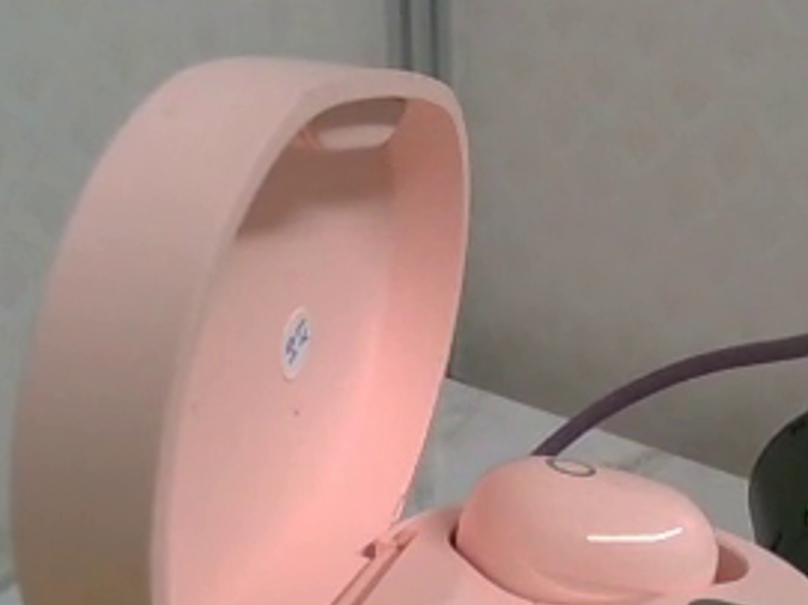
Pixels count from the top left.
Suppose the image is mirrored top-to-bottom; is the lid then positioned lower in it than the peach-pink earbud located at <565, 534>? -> yes
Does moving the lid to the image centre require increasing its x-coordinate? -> yes
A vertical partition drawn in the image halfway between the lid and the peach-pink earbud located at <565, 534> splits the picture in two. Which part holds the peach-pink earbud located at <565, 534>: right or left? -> right
